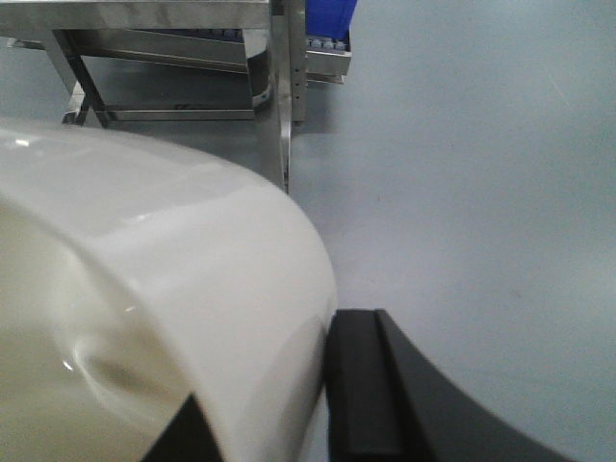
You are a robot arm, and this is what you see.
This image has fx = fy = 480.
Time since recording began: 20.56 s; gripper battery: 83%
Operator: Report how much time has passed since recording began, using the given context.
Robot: 20.56 s
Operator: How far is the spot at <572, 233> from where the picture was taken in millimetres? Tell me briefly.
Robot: It's 1340mm away.
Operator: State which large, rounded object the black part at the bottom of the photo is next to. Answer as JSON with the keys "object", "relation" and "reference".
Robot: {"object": "black part", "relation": "next to", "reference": "large white rounded object"}
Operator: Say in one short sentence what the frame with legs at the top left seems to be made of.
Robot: The frame seems to be made of shiny metal.
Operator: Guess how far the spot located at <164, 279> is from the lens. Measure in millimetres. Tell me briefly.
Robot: That's 143mm.
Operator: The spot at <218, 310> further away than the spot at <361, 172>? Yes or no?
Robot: no
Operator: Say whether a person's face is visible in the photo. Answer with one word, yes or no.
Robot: No
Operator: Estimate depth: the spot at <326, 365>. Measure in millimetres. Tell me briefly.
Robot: The spot at <326, 365> sits about 121mm away.
